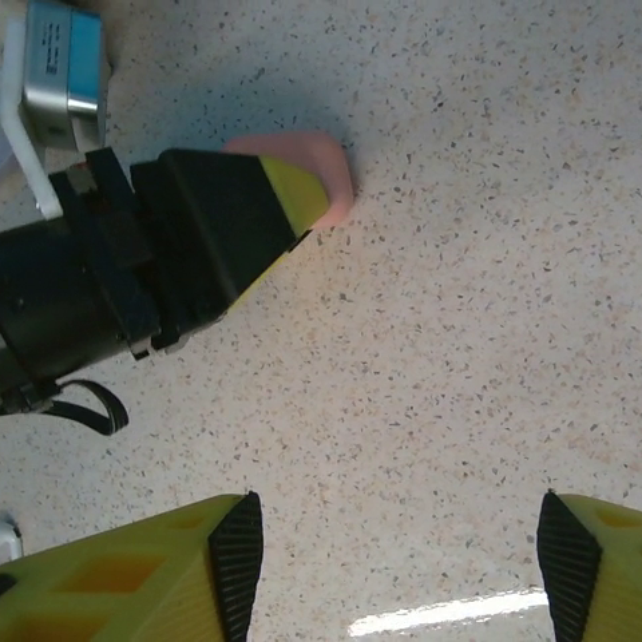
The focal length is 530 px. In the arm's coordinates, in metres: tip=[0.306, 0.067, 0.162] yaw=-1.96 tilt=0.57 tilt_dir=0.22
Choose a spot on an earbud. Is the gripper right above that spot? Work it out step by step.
Earbud: pixel (2, 534)
Spot straight below the gripper: (515, 400)
Error right in the image ≈ -0.347 m
Error up in the image ≈ -0.106 m
Image right, in the arm's axes = (cos(yaw), sin(yaw)) = (cos(-1.96), sin(-1.96)) = (-0.379, -0.925)
Image up, in the arm's axes = (-sin(yaw), cos(yaw)) = (0.925, -0.379)
Move = error right × image right + error up × image up = -0.347 × (-0.379, -0.925) + (-0.106) × (0.925, -0.379) = (0.033, 0.361) m
New position = tip + move = (0.306, 0.067) + (0.033, 0.361) = (0.339, 0.428) m
Distance to move = √(0.033² + 0.361²) = 0.363 m
Lined up (within 0.02 m)? 0.363 ≥ 0.02, so no
